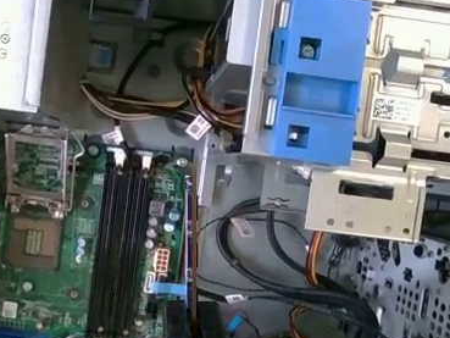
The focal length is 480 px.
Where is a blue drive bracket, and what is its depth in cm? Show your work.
Pixel: (318, 51)
Edges: (276, 72), (360, 84)
Apparent size = √((360 - 276)² + (84 - 72)²) = 85 px
Actual size ≈ 4.2 cm
Distance from the camera = focal length · actual size / apparent size = 480 · 4.2 / 85 = 23.7 cm
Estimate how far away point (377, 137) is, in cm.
24.6
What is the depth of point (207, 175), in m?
0.392
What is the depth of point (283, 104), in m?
0.241
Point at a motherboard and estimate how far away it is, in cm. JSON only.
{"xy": [39, 249], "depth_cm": 39.0}
